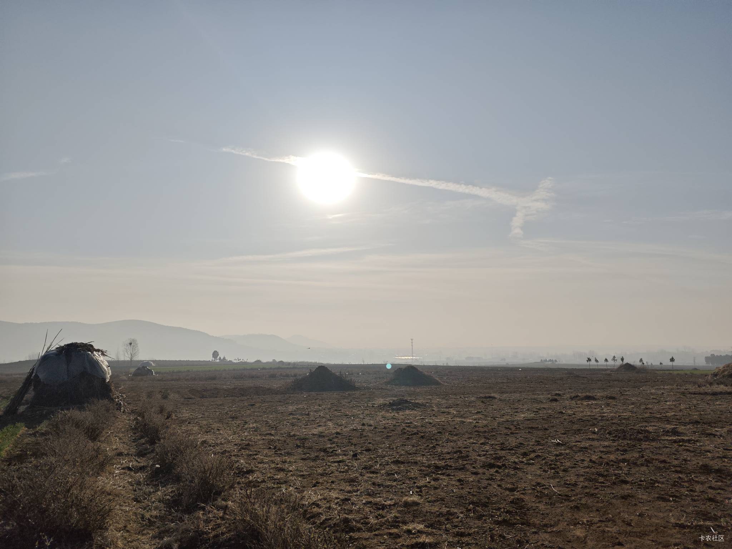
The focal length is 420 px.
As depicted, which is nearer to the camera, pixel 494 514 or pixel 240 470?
pixel 494 514

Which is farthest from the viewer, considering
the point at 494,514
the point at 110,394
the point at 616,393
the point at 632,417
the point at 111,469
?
the point at 616,393

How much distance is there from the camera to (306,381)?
51.8 meters

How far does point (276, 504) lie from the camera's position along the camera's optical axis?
392 inches

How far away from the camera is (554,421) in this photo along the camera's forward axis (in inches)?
861

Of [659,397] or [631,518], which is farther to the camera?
[659,397]

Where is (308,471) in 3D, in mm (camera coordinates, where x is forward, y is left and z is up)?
(13742, 1862, -6450)

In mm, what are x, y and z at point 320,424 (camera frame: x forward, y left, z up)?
(24375, 2661, -8666)

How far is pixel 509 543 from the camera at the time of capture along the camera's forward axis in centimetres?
809

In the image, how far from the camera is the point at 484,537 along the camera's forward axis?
841cm

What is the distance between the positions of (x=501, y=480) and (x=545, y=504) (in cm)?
207

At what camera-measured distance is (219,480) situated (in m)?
11.3

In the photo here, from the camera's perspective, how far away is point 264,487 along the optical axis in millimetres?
11789

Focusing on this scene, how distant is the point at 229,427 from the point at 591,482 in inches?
729

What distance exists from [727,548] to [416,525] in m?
5.56

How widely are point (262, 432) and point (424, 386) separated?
34265 millimetres

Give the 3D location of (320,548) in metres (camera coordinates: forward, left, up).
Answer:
(6.74, 0.72, -4.39)

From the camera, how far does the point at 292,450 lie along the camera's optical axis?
684 inches

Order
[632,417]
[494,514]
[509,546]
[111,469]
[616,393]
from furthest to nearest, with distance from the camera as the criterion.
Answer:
[616,393] > [632,417] > [111,469] > [494,514] > [509,546]

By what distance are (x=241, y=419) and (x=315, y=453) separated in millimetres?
12488

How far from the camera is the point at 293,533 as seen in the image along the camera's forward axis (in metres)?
7.16

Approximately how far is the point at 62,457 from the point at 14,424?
567 inches

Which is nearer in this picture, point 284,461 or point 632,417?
point 284,461
